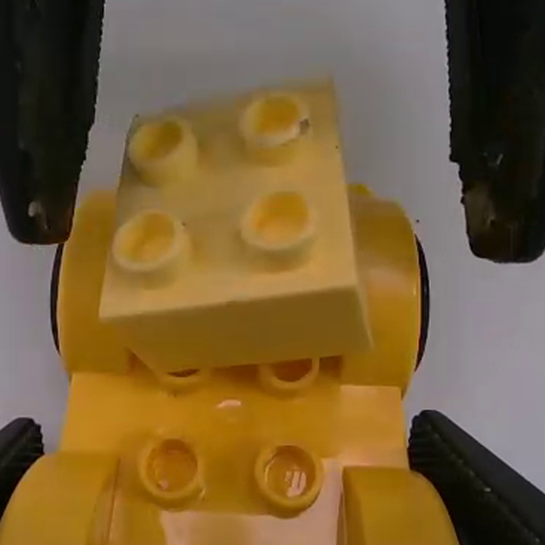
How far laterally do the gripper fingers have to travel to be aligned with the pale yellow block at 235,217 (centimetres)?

About 0.1cm right.

